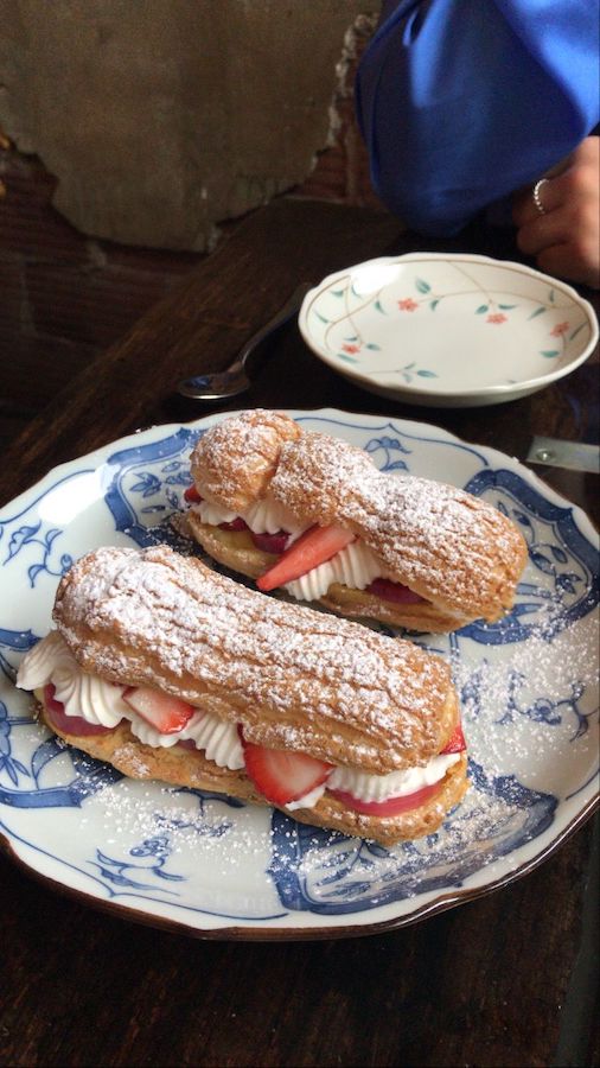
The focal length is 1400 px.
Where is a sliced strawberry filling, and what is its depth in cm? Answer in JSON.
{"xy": [305, 555], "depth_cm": 52.0}
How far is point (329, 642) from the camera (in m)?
0.449
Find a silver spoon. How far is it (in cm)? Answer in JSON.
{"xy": [237, 368], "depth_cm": 64.6}
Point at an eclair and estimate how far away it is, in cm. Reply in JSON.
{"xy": [248, 695], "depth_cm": 43.9}
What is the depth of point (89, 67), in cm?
59.1
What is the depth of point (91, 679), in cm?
45.9
